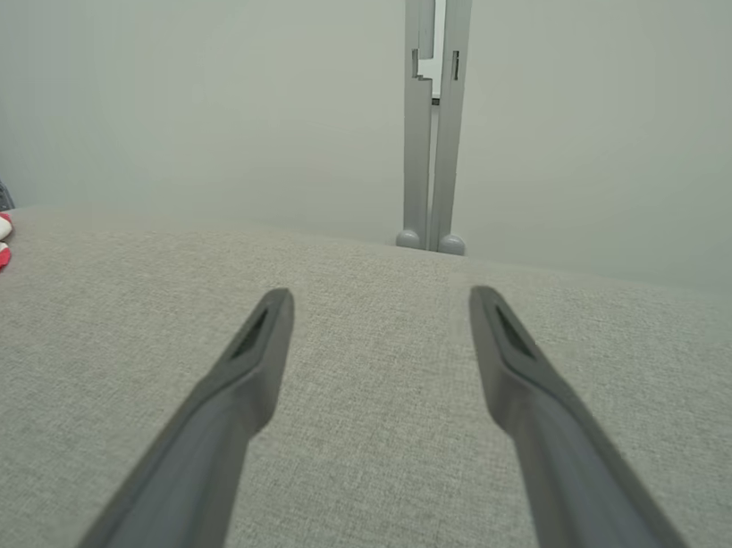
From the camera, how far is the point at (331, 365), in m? Looks like 0.257 m.
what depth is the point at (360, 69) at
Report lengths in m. 0.612 m.
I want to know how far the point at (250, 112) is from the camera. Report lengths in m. Roughly 0.702 m.
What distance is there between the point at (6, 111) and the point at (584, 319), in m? Straight line: 1.130 m.
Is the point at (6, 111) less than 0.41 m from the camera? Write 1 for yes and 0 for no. 0
